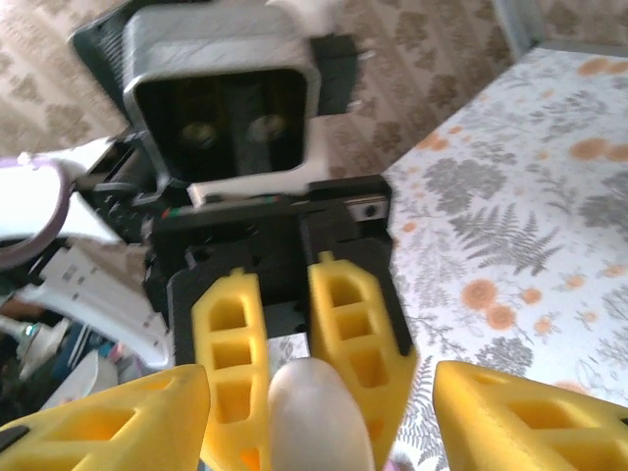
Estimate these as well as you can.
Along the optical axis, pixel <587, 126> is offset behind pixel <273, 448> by 42 centimeters.
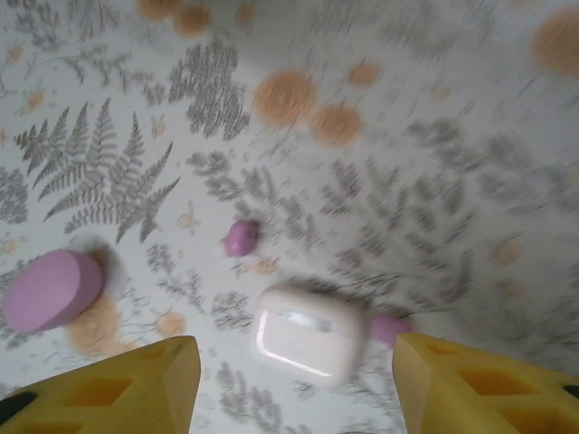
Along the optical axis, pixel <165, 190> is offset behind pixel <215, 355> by 3 centimeters.
